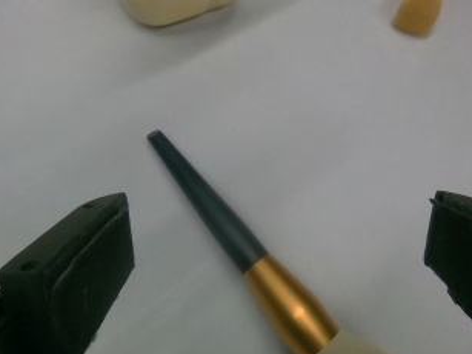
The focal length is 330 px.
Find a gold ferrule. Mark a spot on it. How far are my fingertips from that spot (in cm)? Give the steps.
Where the fingertips would meet: pixel (274, 206), depth ≈ 11.4 cm
Gold ferrule: pixel (303, 323), depth ≈ 14.4 cm
Ahead = object depth − fingertip depth = 14.4 − 11.4 = 3.0 cm
Right of the fingertips ≈ 1.5 cm
Down from the fingertips ≈ 5.3 cm
Straight-line distance = √(ahead² + right² + down²) = √(3.0² + 1.5² + 5.3²) = 6.3 cm
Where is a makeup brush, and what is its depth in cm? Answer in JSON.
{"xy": [326, 348], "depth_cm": 13.9}
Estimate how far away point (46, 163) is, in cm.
18.5
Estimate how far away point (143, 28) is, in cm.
22.7
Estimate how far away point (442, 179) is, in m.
0.209
